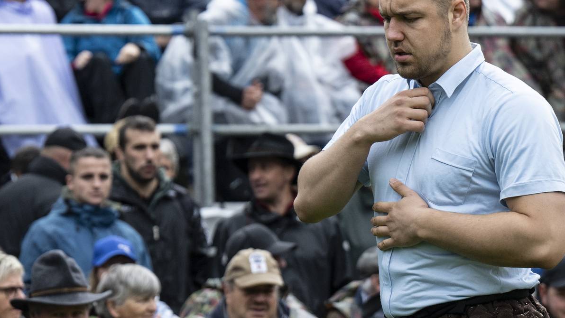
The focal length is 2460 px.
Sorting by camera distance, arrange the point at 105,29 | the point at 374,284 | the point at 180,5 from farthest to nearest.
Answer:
the point at 180,5 → the point at 105,29 → the point at 374,284

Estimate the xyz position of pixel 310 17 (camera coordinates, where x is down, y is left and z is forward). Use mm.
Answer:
(-1134, -228, 19683)

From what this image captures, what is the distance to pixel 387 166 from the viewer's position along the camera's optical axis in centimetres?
666

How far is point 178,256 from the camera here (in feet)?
50.5

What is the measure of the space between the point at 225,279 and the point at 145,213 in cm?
231

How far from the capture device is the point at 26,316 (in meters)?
12.1

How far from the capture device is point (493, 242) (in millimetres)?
6070

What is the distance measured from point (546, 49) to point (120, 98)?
3.64 m

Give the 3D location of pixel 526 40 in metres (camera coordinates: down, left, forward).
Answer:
(-0.93, -1.91, 19.31)

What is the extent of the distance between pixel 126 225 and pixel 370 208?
2.29 metres

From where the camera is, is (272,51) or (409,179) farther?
(272,51)

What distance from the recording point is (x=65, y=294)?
1179 centimetres

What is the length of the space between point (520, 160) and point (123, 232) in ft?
28.3

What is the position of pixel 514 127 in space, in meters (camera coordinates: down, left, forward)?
(-0.08, -0.58, 6.21)

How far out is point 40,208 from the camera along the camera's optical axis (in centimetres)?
1496

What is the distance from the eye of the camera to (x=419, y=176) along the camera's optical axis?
21.1 ft

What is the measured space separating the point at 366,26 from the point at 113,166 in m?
3.86

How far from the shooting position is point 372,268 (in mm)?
14199

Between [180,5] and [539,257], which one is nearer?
[539,257]

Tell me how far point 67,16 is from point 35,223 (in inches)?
170

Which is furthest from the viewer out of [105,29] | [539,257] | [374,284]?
[105,29]

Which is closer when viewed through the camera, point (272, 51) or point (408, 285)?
point (408, 285)

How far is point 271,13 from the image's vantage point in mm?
18786
